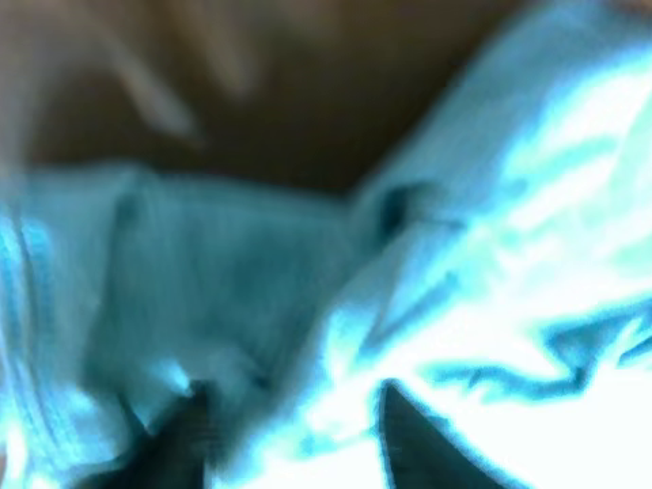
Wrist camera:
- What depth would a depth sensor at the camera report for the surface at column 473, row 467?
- 6.1 centimeters
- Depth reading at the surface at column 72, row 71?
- 11.1 centimeters
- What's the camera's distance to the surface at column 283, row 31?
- 11.8 centimeters
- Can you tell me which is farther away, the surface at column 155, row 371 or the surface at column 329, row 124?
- The surface at column 155, row 371
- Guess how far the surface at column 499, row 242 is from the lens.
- 15.9 centimeters
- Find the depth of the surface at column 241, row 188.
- 13.7 centimeters
